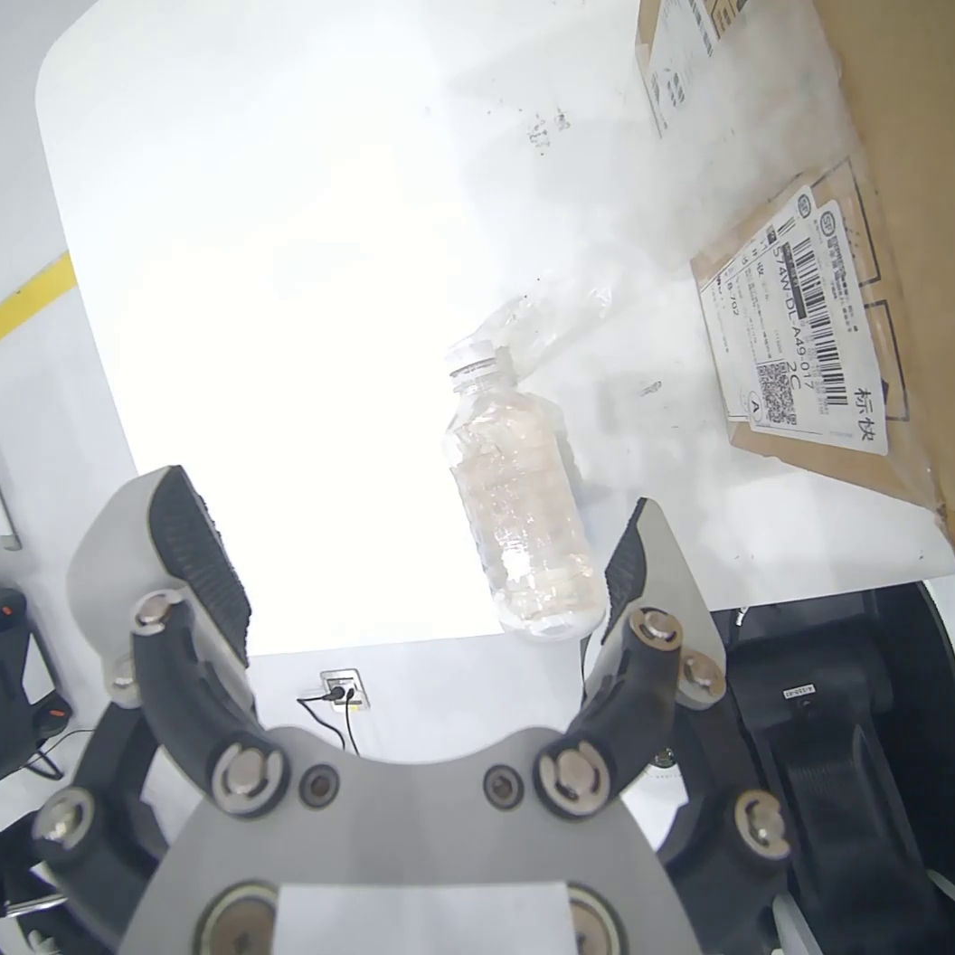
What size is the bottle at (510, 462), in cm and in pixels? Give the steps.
True size ~ 18.4 cm
Endpoints: (477, 341), (558, 639)
Size in pixels = sqrt((558 - 477)**2 + (639 - 341)**2) = 309 px
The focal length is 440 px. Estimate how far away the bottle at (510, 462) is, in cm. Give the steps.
Distance from the camera = focal length * true size / size in pixels = 440 * 18.4 / 309 = 26.2 cm
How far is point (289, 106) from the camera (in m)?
0.295
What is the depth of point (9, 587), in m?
1.517
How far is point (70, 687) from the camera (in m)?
1.517
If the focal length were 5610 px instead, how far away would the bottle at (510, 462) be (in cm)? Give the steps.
Distance from the camera = focal length * true size / size in pixels = 5610 * 18.4 / 309 = 334.1 cm
